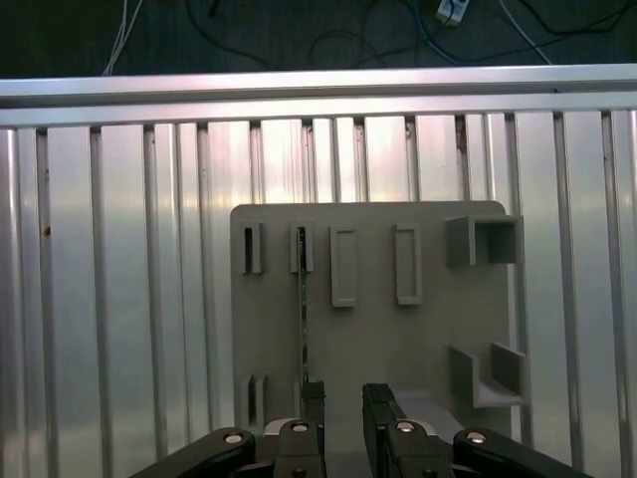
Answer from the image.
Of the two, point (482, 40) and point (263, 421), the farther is point (482, 40).
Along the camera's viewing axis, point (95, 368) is 289mm out.
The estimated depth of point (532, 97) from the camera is 307mm.
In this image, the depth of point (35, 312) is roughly 288mm.
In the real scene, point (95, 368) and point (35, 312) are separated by 61mm, point to point.
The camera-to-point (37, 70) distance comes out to 1099mm.
